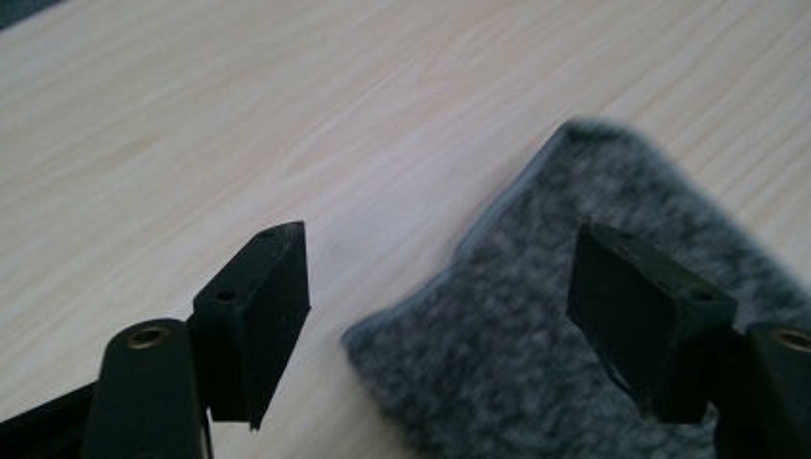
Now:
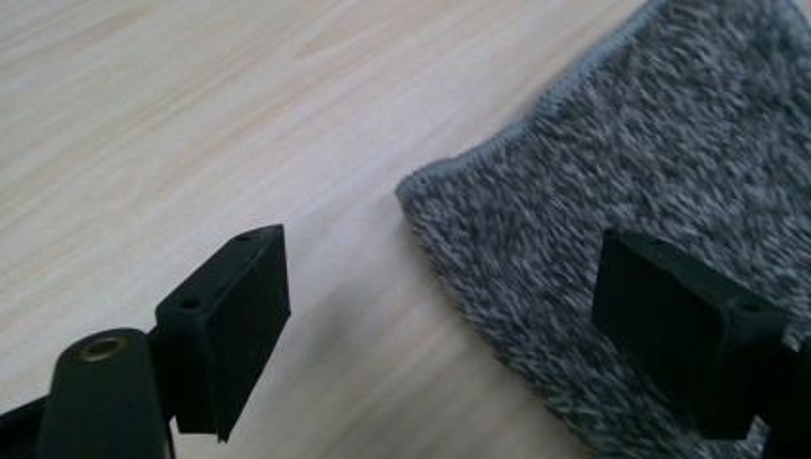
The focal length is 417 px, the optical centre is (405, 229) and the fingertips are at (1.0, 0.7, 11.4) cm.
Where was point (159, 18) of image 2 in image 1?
[172, 141]
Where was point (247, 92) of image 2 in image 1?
[243, 208]
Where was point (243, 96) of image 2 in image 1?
[240, 212]
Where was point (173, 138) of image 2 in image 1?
[181, 250]
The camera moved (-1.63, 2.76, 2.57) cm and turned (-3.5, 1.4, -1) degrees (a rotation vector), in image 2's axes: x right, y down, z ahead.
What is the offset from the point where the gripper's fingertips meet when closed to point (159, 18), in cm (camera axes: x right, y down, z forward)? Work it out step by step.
In image 1: (172, 141)
Lens distortion: small
With the camera's turn undone = (172, 141) rotated by (3.5, -1.4, 1) degrees = (157, 108)
Shift in y = 108 - 18 = 90 px
Pixels from centre = 108 - 229 = -121 px
Depth = (focal length * move down - pixels from centre * move ahead) / shift = (417 * 2.76 - (-121) * 2.57) / 90 = (1150.92 - (-310.97)) / 90 = 1461.89 / 90 = 16.2 cm
Right of the camera: about -9.7 cm
Down from the camera: about -8.3 cm
Offset = (right, down, depth) - fingertips = (-9.7, -8.3, 16.2) - (1.0, 0.7, 11.4) = (-10.7, -9.0, 4.8) cm
If I closed now, would that point be between the fingertips? no
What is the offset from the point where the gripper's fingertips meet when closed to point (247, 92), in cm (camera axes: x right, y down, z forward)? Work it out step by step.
In image 1: (243, 208)
Lens distortion: small
With the camera's turn undone = (243, 208) rotated by (3.5, -1.4, 1) degrees = (231, 179)
Shift in y = 179 - 92 = 87 px
Pixels from centre = 179 - 229 = -50 px
Depth = (focal length * move down - pixels from centre * move ahead) / shift = (417 * 2.76 - (-50) * 2.57) / 87 = (1150.92 - (-128.5)) / 87 = 1279.42 / 87 = 14.7 cm
Right of the camera = (x - centre x) * depth / focal length = (247 - 405) * 14.7 / 417 = -5.6 cm
Down from the camera = (y - centre y) * depth / focal length = (92 - 229) * 14.7 / 417 = -4.8 cm
Offset = (right, down, depth) - fingertips = (-5.6, -4.8, 14.7) - (1.0, 0.7, 11.4) = (-6.6, -5.5, 3.3) cm
If I closed now, would that point be between the fingertips? no
